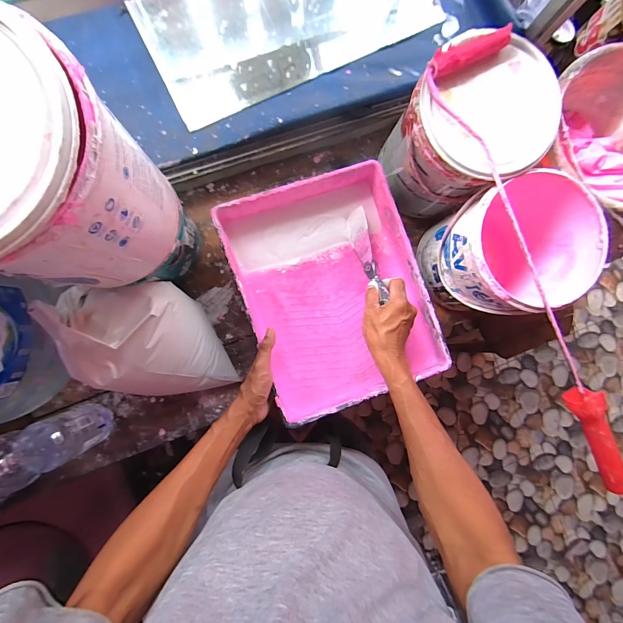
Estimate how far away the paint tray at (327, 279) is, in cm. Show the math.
Endpoints: (295, 183), (369, 399)
Physical size ≈ 37.4 cm
Size in pixels = √((369 - 295)² + (399 - 183)²) = 228 px
Focal length ≈ 310 px
Distance = focal length × physical size / size in pixels = 310 × 37.4 / 228 = 50.9 cm
